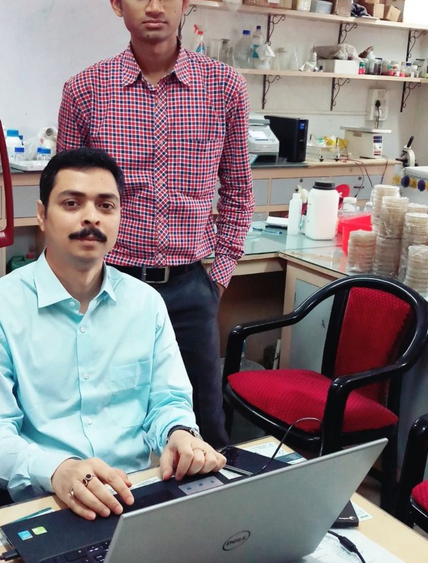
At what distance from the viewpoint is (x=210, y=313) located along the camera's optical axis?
88.4 inches

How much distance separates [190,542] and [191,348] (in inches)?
54.5

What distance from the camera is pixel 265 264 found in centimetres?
296

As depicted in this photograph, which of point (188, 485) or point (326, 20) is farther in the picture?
point (326, 20)

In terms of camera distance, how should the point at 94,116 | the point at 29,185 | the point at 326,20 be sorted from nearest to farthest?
1. the point at 94,116
2. the point at 29,185
3. the point at 326,20

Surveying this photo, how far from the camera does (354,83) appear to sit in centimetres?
611

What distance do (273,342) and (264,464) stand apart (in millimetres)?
2155

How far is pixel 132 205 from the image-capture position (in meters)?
2.13

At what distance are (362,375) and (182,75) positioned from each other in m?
1.03

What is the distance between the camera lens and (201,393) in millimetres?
2283

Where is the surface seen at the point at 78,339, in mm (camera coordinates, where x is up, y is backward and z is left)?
(-115, -1437, 268)

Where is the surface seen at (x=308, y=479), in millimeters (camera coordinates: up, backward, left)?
(-248, -917, -119)

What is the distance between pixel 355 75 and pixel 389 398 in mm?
3772

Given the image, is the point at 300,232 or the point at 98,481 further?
the point at 300,232

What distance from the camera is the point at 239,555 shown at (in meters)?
0.94

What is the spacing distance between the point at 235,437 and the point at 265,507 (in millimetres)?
2032

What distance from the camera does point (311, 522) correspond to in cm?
100

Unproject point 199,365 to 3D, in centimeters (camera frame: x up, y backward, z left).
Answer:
(-26, -225, 4)

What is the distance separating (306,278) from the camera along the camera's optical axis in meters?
2.83

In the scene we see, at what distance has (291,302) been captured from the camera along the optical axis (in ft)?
9.57

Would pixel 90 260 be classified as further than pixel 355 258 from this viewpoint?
No

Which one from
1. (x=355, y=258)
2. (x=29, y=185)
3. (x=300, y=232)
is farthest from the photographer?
(x=29, y=185)

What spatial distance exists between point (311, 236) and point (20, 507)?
2.17 m
